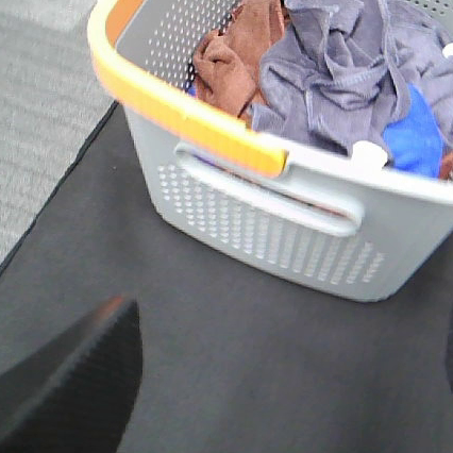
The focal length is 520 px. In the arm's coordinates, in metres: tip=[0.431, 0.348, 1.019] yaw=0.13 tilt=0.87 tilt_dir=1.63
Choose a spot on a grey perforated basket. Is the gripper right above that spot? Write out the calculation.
Grey perforated basket: at (339, 230)
Going straight down, the gripper lands at: (246, 433)
Gap right in the picture ≈ 0.047 m
Gap up in the picture ≈ 0.103 m
Picture right, in the arm's axes = (cos(yaw), sin(yaw)) = (cos(0.13), sin(0.13)) = (0.992, 0.130)
Picture up, in the arm's axes = (-sin(yaw), cos(yaw)) = (-0.130, 0.992)
Move = gap right × picture right + gap up × picture up = 0.047 × (0.992, 0.130) + 0.103 × (-0.130, 0.992) = (0.033, 0.108) m
New position = tip + move = (0.431, 0.348) + (0.033, 0.108) = (0.464, 0.456) m
Distance to move = √(0.033² + 0.108²) = 0.113 m
Lined up (within 0.02 m)? 0.113 ≥ 0.02, so no
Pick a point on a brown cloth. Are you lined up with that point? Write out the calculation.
Brown cloth: at (228, 56)
Going straight down, the gripper lands at: (246, 433)
Gap right in the picture ≈ -0.032 m
Gap up in the picture ≈ 0.286 m
Picture right, in the arm's axes = (cos(yaw), sin(yaw)) = (cos(0.13), sin(0.13)) = (0.992, 0.130)
Picture up, in the arm's axes = (-sin(yaw), cos(yaw)) = (-0.130, 0.992)
Move = gap right × picture right + gap up × picture up = -0.032 × (0.992, 0.130) + 0.286 × (-0.130, 0.992) = (-0.069, 0.280) m
New position = tip + move = (0.431, 0.348) + (-0.069, 0.280) = (0.362, 0.628) m
Distance to move = √((-0.069)² + 0.280²) = 0.288 m
Lined up (within 0.02 m)? 0.288 ≥ 0.02, so no
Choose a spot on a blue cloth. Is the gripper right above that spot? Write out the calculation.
Blue cloth: at (413, 137)
Going straight down, the gripper lands at: (246, 433)
Gap right in the picture ≈ 0.126 m
Gap up in the picture ≈ 0.223 m
Picture right, in the arm's axes = (cos(yaw), sin(yaw)) = (cos(0.13), sin(0.13)) = (0.992, 0.130)
Picture up, in the arm's axes = (-sin(yaw), cos(yaw)) = (-0.130, 0.992)
Move = gap right × picture right + gap up × picture up = 0.126 × (0.992, 0.130) + 0.223 × (-0.130, 0.992) = (0.096, 0.238) m
New position = tip + move = (0.431, 0.348) + (0.096, 0.238) = (0.527, 0.586) m
Distance to move = √(0.096² + 0.238²) = 0.257 m
Lined up (within 0.02 m)? 0.257 ≥ 0.02, so no
